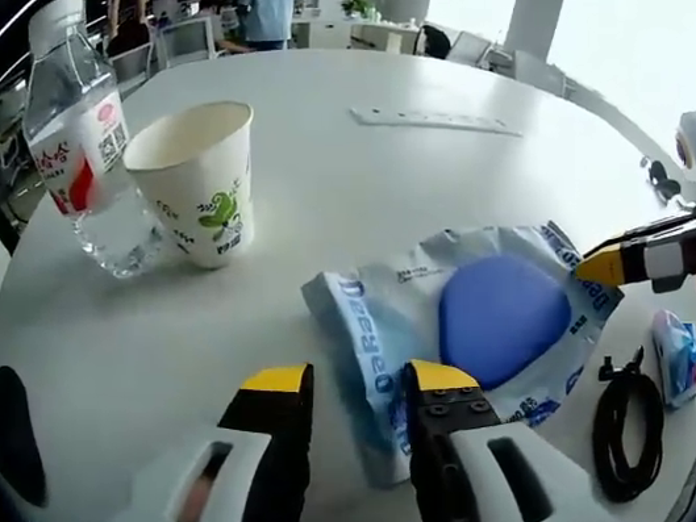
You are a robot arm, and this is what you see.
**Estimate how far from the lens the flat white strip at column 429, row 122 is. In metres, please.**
0.324 m

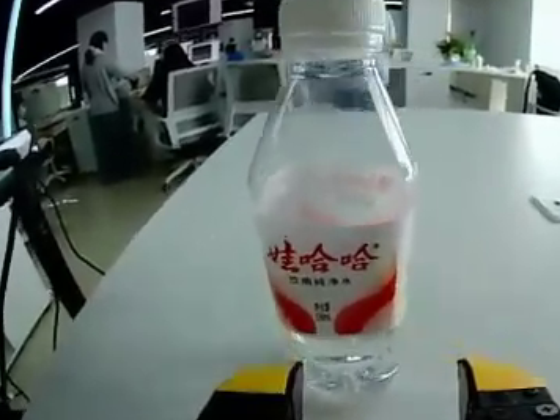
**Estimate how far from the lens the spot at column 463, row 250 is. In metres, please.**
0.243 m

